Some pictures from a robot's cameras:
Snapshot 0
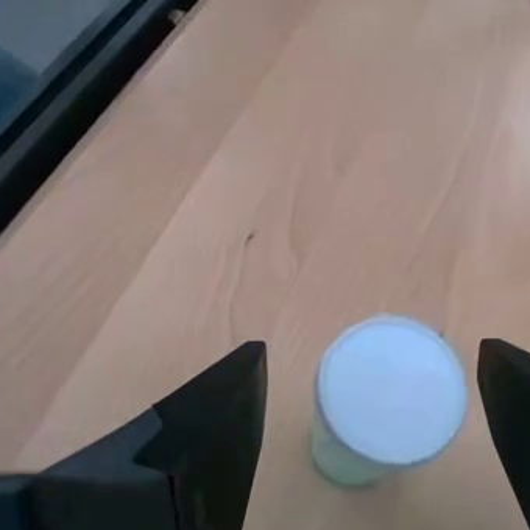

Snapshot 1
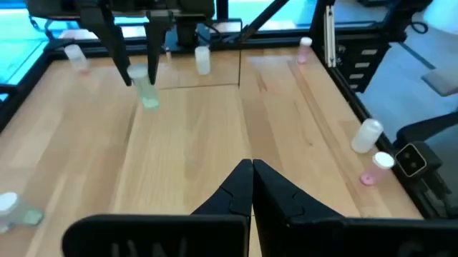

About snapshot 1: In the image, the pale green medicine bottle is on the left.
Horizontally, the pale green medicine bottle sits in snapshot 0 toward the right.
